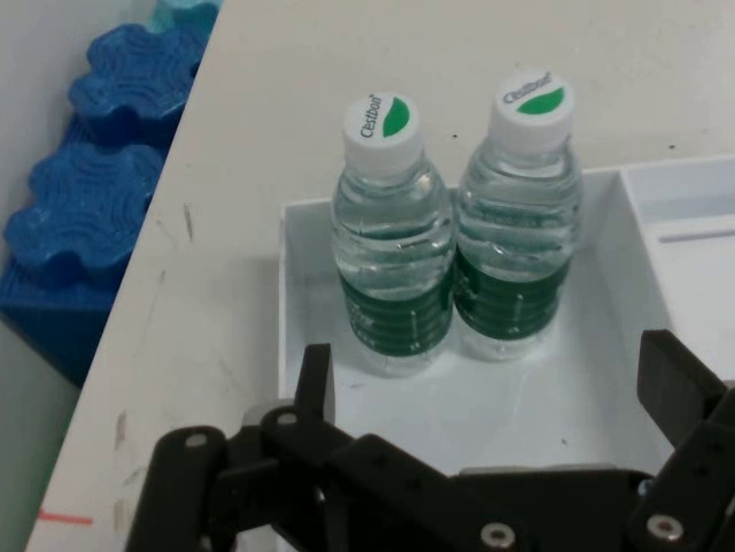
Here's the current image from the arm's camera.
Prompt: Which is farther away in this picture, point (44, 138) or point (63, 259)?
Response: Point (44, 138).

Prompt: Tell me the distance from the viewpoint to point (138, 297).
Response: About 462 mm.

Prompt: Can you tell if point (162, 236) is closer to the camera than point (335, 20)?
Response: Yes.

